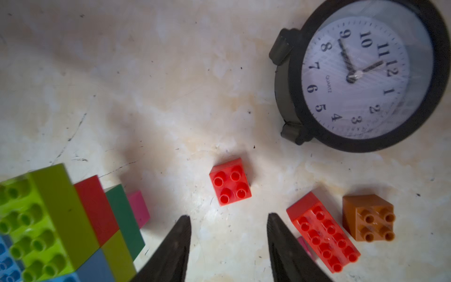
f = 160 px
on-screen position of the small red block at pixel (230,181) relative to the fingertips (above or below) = above
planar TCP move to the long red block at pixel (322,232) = 0.086 meters to the right, 0.048 meters down
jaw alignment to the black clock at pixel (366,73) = 0.104 meters to the right, 0.076 meters up
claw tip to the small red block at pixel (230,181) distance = 0.052 meters
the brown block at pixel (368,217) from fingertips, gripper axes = 0.125 meters to the right, 0.033 meters down, 0.035 meters forward
